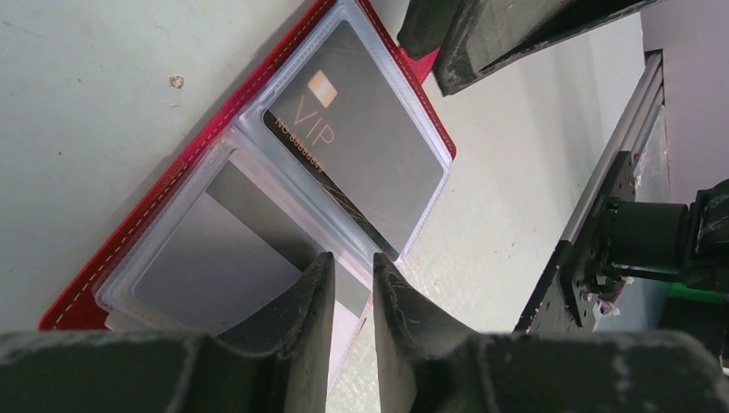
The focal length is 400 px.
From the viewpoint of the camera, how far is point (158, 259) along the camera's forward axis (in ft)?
0.365

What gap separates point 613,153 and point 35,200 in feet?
1.565

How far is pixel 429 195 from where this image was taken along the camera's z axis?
0.616 feet

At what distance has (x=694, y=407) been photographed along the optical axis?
3.0 cm

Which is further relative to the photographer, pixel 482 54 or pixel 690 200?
pixel 690 200

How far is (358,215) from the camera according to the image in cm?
15.7

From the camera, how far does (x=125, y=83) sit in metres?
0.108

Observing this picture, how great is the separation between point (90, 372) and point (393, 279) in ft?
0.283

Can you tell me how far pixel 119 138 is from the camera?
0.352 feet

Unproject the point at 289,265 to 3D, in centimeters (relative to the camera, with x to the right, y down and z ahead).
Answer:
(-2.6, 2.1, 13.8)

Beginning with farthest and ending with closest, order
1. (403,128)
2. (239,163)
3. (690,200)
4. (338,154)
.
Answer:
(690,200)
(403,128)
(338,154)
(239,163)

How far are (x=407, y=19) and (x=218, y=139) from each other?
9.2 centimetres

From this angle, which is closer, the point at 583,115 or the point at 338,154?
the point at 338,154

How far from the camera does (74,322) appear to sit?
0.330 ft

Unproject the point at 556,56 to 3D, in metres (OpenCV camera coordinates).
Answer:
(0.149, -0.116, 0.311)

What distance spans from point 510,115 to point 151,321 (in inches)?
9.36

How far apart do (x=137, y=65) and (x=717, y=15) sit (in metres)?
0.651

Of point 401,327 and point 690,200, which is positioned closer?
point 401,327

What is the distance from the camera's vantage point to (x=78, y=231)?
10.2 cm

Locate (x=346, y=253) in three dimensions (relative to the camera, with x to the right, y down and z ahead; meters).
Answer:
(-0.007, 0.018, 0.155)

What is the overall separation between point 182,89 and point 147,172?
0.027 meters

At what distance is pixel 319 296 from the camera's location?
103 mm

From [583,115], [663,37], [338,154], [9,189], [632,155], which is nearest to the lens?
[9,189]
